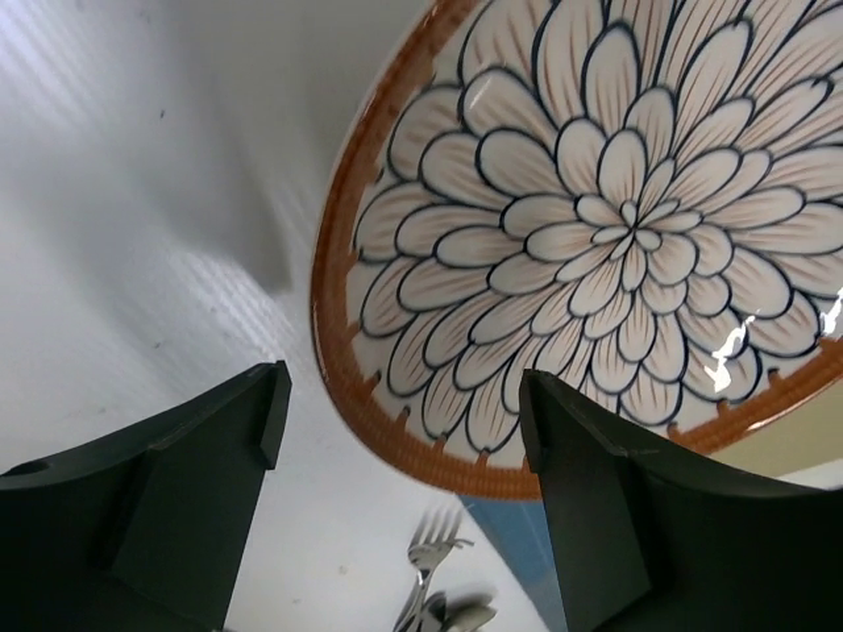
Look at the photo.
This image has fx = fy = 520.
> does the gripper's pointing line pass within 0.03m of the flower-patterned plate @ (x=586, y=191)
No
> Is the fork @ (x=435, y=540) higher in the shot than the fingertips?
No
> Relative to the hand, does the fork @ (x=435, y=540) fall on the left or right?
right
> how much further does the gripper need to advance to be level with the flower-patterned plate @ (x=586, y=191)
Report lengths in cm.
4.0
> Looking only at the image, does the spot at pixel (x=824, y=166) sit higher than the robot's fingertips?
Yes
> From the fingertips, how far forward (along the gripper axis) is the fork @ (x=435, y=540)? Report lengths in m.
0.006
